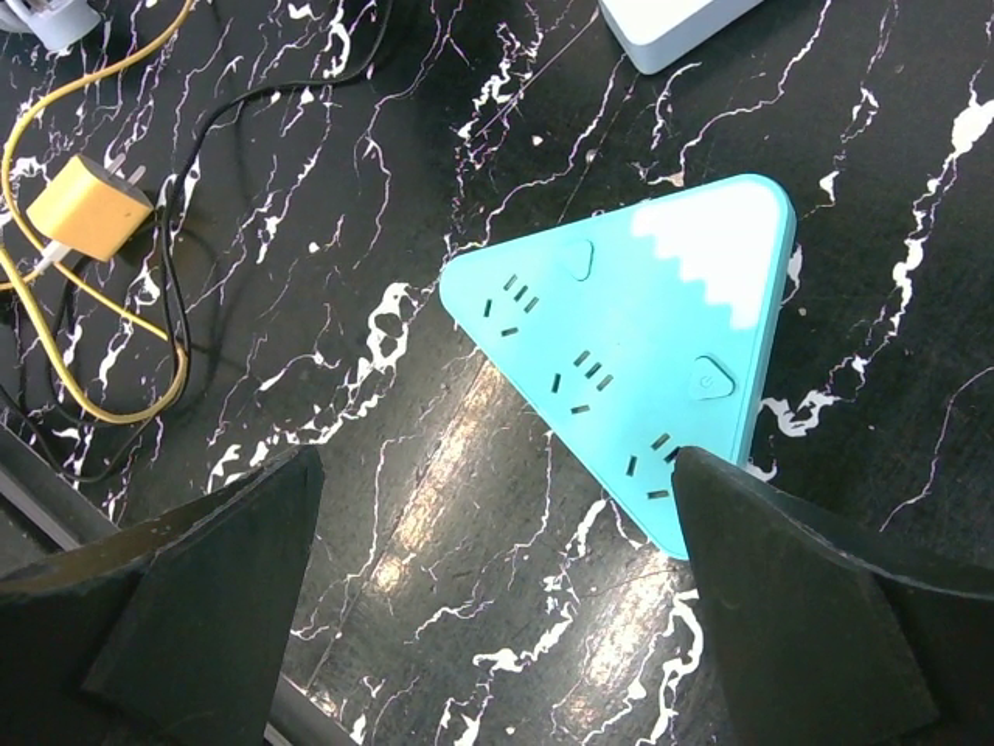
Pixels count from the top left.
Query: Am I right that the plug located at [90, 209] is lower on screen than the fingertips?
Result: no
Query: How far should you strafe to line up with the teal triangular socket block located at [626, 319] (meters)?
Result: right: 0.046 m
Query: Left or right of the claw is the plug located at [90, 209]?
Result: left
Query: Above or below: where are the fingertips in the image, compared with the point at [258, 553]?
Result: above
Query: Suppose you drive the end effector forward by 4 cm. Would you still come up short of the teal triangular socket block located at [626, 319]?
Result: yes
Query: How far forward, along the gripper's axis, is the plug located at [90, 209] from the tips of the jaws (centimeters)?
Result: 19.6 cm
